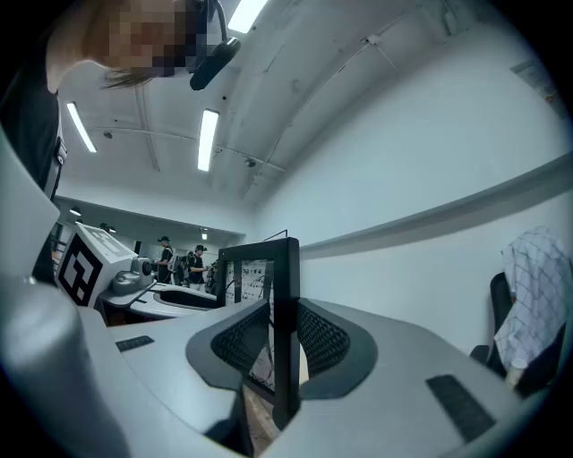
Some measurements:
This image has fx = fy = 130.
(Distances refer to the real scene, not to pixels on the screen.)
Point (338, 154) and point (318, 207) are 2 ft apart.
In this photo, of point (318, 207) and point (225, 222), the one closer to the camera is point (318, 207).
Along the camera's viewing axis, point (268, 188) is 10 ft out.
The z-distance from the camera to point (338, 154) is 4 ft.
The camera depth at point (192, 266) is 8 ft.
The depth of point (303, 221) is 6 ft.
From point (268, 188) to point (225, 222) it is 4 ft.
